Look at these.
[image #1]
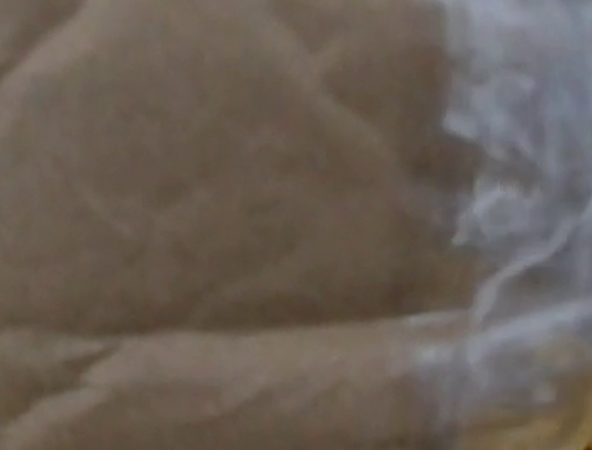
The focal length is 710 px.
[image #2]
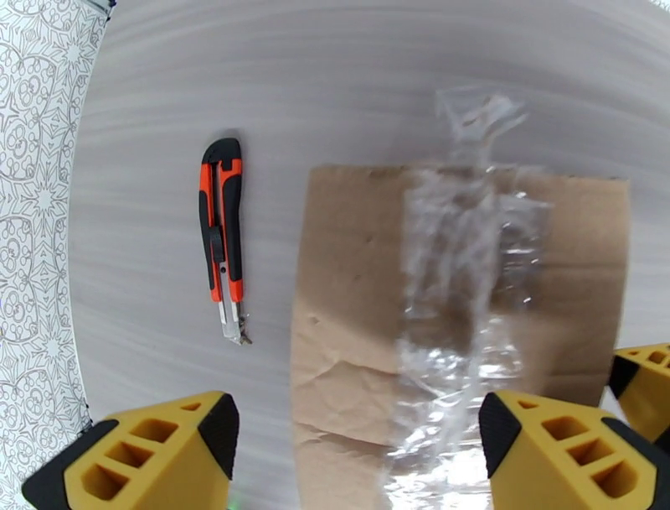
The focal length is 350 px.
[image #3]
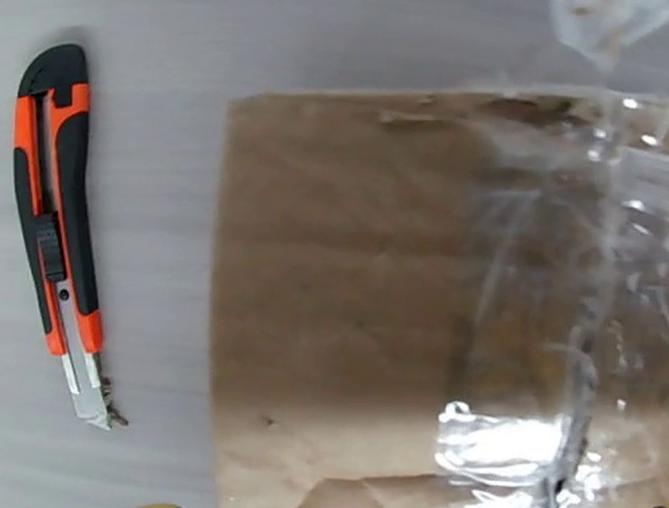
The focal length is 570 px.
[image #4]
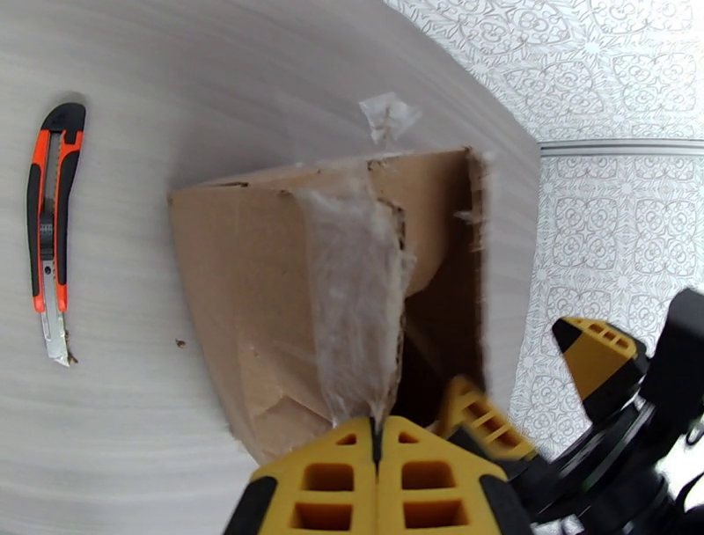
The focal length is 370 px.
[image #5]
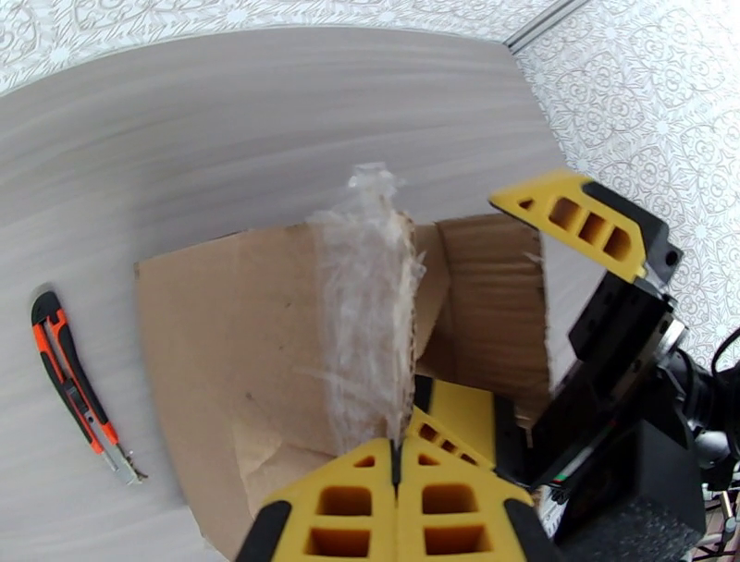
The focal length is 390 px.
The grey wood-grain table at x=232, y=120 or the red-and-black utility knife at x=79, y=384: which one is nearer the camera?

the red-and-black utility knife

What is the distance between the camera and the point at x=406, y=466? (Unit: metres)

0.074 metres

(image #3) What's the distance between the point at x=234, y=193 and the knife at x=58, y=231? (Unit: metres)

0.180 metres

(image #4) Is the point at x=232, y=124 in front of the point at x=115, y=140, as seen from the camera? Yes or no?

no

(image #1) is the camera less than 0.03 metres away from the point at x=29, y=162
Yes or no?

no

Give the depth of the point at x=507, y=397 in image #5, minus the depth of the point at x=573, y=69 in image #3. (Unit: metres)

-0.041 metres

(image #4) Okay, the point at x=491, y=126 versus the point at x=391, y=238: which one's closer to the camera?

the point at x=391, y=238

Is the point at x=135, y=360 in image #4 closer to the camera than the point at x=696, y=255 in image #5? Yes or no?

yes

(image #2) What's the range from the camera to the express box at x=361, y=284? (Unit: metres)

0.134 metres

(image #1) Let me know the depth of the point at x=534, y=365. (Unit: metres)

0.065 metres

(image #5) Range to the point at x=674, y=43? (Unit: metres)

0.459 metres

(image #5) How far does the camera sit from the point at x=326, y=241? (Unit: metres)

0.105 metres

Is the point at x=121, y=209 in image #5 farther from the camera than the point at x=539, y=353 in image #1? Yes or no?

yes

